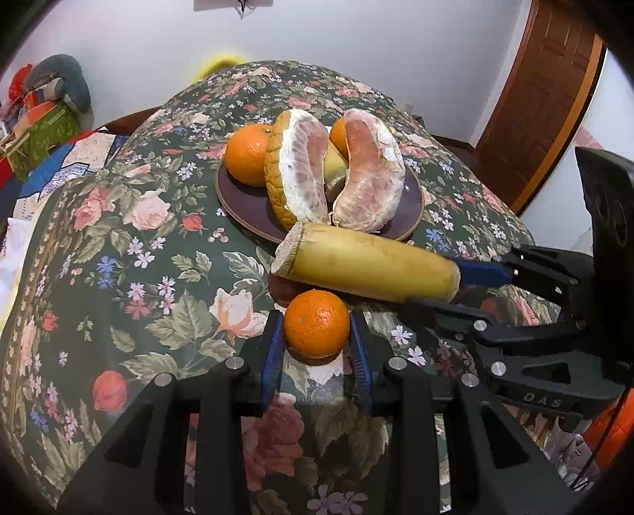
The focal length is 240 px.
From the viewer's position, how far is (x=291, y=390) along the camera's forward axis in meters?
0.11

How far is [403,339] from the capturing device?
0.14 meters

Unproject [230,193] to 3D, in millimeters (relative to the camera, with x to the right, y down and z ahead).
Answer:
(-72, -50, 186)

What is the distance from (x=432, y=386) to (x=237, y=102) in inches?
17.81

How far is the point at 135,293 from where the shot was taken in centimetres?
12.3

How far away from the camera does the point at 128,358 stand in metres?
0.10

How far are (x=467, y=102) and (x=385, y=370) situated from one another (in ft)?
7.52

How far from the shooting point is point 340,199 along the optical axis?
0.594ft

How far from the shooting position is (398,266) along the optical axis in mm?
129

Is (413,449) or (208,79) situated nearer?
(413,449)

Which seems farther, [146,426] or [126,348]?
[126,348]

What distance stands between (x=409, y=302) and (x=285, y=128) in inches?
5.75

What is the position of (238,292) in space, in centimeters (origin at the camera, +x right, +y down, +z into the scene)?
(-4.9, 2.3, 14.5)

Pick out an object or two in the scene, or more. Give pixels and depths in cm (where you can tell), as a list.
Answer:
- dark purple plate (245, 205): 18.5 cm
- floral tablecloth (138, 258): 14.0 cm
- wooden door (542, 98)
- small dark red fruit (283, 291): 14.7 cm

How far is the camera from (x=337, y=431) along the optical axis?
0.10 metres

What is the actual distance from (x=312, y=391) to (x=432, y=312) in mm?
77

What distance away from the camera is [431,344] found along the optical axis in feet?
0.45

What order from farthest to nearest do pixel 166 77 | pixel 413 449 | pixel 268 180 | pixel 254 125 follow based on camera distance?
pixel 166 77 → pixel 254 125 → pixel 268 180 → pixel 413 449
